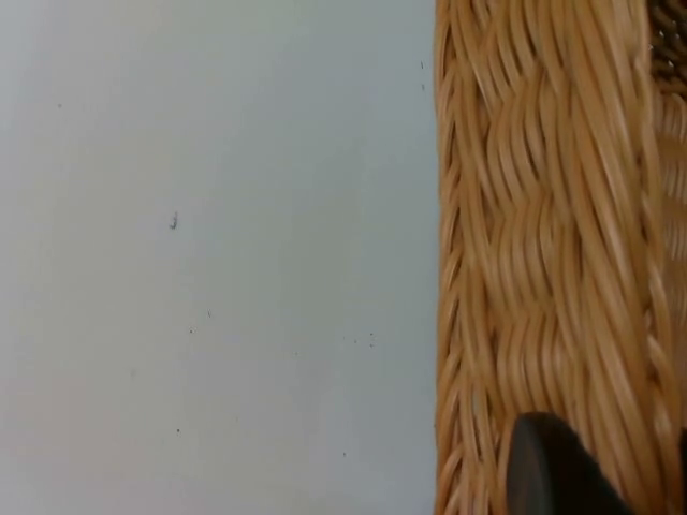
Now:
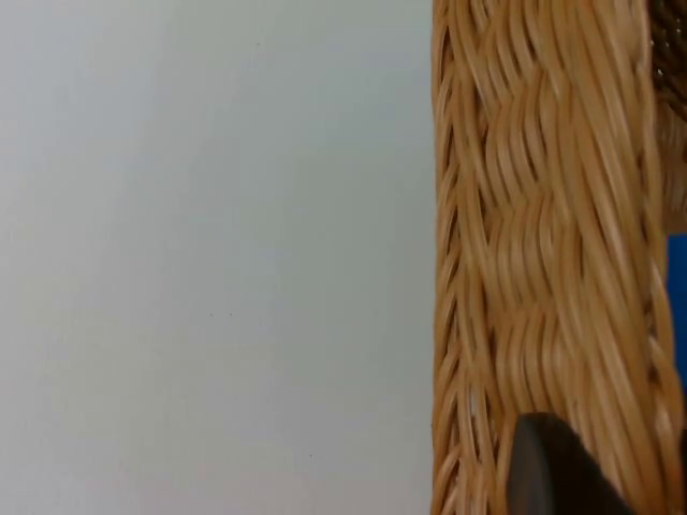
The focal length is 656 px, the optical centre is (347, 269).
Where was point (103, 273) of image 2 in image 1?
out of view
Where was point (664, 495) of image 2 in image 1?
on the gripper
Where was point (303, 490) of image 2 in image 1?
out of view
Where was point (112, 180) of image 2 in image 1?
out of view
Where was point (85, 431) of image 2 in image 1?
out of view
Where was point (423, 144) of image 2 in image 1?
out of view
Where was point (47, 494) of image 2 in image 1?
out of view
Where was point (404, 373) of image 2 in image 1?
out of view
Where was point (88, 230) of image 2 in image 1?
out of view
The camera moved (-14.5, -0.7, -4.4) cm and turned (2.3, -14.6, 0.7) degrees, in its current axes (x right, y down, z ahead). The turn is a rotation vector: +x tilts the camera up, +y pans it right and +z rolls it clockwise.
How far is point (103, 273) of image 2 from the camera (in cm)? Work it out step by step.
Match in image 1: out of view, so can't triangulate
Estimated depth ≈ 22.6 cm
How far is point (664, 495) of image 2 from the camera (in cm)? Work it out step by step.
Match in image 1: it moves with the camera, so can't triangulate
Estimated depth ≈ 10.7 cm
